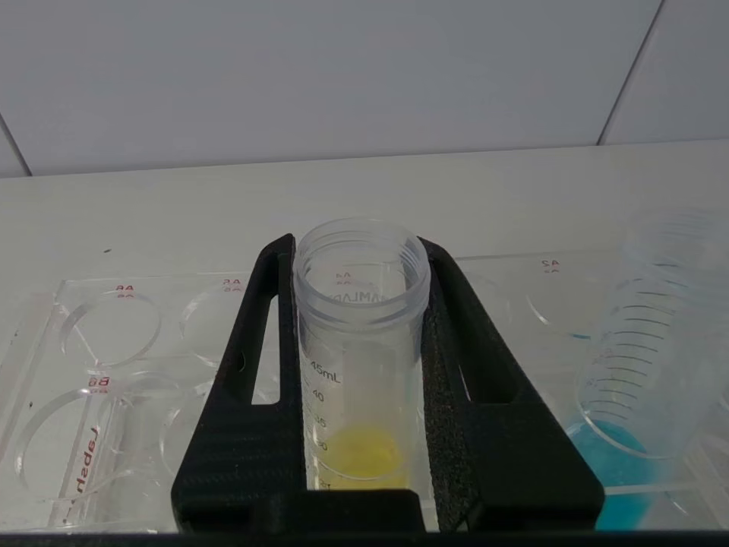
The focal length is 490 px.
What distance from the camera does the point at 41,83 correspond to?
0.909 feet

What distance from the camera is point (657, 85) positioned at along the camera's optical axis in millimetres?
334

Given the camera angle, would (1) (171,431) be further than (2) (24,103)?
No

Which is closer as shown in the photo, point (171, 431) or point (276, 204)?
point (171, 431)

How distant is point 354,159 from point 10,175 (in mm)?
244

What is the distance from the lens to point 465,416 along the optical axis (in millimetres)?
78

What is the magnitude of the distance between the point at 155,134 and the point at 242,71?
7.5cm

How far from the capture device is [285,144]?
0.330 m

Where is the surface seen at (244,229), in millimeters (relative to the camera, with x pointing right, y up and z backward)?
(-72, 26, -289)

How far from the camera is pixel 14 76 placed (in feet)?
0.892

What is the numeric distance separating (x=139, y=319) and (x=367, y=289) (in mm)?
165

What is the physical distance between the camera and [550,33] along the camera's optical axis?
299 millimetres

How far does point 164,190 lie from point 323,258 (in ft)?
0.772

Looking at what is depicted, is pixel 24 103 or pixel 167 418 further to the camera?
pixel 24 103

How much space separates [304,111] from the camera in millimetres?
315

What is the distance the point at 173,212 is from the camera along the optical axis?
29.7 centimetres

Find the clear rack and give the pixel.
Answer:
(91, 395)

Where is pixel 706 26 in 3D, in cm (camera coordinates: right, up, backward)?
(20.1, 14.6, -30.9)
